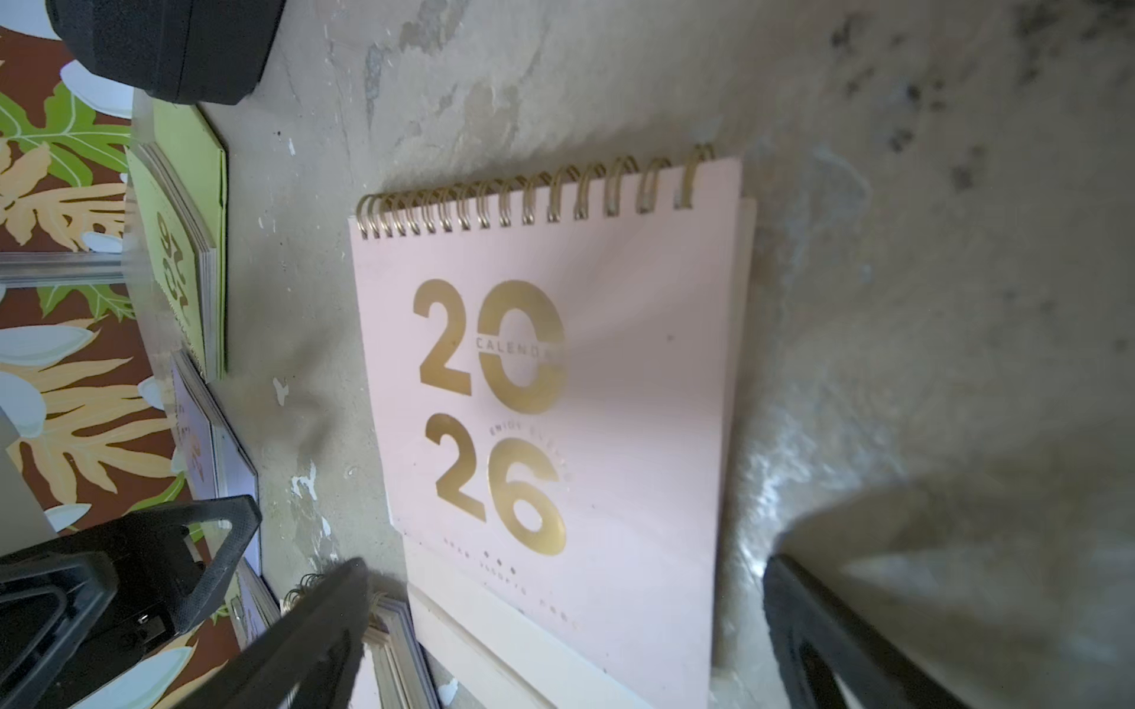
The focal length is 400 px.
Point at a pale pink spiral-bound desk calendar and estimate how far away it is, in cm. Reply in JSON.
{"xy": [640, 279], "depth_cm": 9.5}
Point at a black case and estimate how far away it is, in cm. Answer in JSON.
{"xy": [187, 50], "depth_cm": 18.2}
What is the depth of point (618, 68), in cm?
10.0
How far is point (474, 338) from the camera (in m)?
0.132
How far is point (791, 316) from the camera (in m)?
0.087
